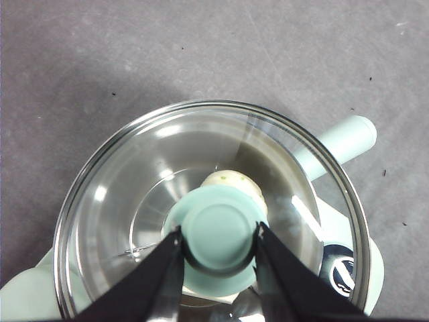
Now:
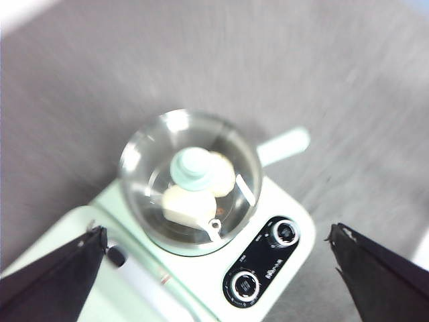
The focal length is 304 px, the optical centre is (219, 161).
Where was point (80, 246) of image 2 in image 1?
on the gripper
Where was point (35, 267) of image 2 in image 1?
on the gripper
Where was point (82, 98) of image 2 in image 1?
[25, 84]
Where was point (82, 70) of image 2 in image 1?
[22, 41]
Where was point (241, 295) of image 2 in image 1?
out of view
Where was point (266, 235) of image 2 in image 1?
hidden
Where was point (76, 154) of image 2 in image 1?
[24, 168]
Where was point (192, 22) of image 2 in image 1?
out of view
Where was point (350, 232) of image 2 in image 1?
on the gripper
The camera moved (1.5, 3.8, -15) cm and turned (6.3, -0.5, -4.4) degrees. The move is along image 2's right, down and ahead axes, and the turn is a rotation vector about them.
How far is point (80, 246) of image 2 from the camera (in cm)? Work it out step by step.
Same point in image 1: it moves with the camera, so can't triangulate
Depth by eye ≈ 10.3 cm
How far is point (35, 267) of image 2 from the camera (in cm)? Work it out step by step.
Same point in image 1: it moves with the camera, so can't triangulate
Depth by eye ≈ 8.9 cm
